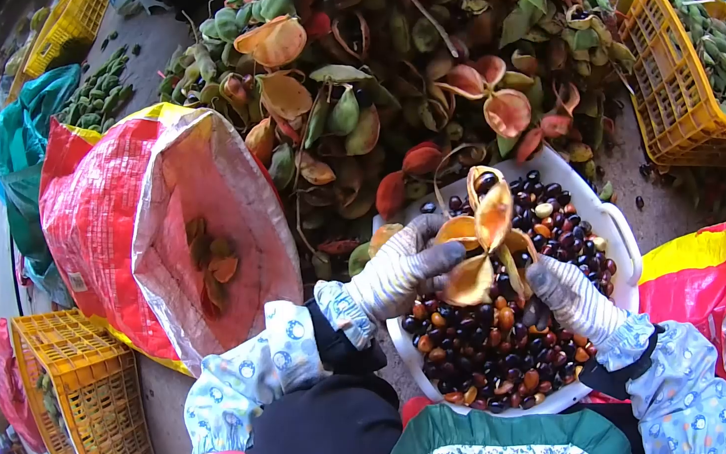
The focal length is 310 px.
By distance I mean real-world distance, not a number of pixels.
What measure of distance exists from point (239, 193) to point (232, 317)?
0.907 ft

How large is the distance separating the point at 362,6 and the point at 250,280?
1.633 feet

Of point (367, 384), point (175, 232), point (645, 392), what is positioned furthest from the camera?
point (175, 232)

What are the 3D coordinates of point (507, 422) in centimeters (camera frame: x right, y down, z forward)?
(17.0, 24.4, 29.0)

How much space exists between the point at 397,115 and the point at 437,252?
0.325 m

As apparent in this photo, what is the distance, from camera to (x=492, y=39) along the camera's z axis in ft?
1.361

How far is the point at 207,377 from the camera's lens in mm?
242

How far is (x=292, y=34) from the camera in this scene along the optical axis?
0.342m

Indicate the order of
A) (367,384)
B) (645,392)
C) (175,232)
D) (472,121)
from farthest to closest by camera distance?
(472,121) > (175,232) > (367,384) > (645,392)

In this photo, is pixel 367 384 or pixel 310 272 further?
pixel 310 272

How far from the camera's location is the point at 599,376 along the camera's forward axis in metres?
0.228

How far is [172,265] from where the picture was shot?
15.48 inches

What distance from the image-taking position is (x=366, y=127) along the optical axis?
1.377 feet

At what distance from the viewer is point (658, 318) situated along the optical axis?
0.302 metres

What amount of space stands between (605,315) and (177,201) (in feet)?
1.894

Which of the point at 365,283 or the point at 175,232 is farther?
the point at 175,232

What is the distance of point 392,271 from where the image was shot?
0.268m

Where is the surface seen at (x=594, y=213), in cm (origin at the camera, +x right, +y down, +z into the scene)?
(39.3, -2.8, 41.4)

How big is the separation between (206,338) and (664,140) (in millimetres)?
983

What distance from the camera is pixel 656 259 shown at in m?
0.400

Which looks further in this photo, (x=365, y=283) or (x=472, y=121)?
(x=472, y=121)

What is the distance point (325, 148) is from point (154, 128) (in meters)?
0.347

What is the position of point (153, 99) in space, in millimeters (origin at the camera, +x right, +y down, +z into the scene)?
(-593, -350, 646)
